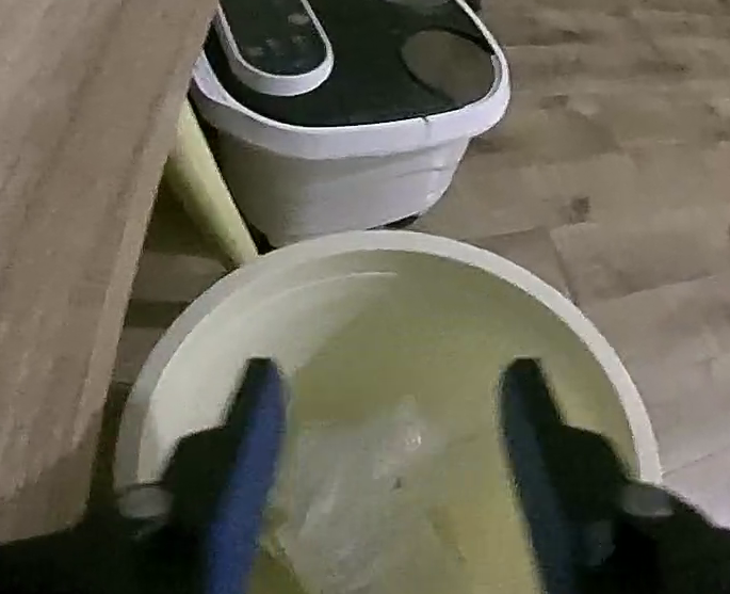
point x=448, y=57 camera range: 78.4 centimetres
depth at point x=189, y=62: 17.3 centimetres
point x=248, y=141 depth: 66.8 centimetres
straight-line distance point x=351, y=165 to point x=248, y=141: 13.3 centimetres
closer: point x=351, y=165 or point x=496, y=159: point x=351, y=165
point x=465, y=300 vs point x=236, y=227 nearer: point x=465, y=300
